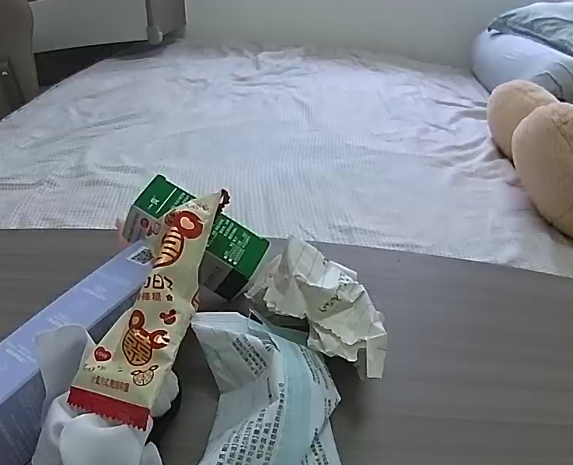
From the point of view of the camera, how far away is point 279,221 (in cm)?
55.9

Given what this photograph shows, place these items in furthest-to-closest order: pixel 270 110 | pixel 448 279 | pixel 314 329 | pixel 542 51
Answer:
pixel 542 51
pixel 270 110
pixel 448 279
pixel 314 329

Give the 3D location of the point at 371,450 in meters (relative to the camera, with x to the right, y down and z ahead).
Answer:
(0.043, 0.098, 0.205)

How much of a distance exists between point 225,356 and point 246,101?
0.84 metres

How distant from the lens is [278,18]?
1.66 metres

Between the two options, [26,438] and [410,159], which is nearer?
[26,438]

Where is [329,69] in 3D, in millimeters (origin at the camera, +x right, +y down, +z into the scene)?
(134, -469, 1322)

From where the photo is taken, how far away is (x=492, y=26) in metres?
1.38

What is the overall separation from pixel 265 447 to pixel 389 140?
75.2cm

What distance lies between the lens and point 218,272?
0.886 feet

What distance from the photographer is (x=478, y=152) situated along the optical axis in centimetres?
86.0

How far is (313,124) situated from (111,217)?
0.46m

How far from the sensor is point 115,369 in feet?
0.59

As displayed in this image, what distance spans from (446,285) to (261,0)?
1601mm

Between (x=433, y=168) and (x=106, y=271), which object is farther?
(x=433, y=168)

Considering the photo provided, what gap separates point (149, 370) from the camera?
17.3cm

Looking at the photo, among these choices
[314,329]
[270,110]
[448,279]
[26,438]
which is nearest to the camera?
[26,438]

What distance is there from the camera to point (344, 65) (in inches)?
54.76

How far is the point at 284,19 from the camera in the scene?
65.47 inches

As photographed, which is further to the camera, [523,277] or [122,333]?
[523,277]

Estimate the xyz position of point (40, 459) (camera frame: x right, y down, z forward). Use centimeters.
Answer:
(-9.8, 8.9, 15.7)

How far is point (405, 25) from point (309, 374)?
5.662 ft

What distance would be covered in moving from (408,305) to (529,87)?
0.75 meters
